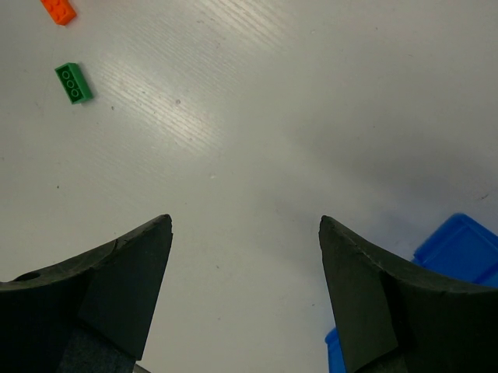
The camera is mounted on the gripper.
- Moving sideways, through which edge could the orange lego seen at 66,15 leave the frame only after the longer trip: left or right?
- Right
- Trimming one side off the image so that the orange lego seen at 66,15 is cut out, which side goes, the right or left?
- Left
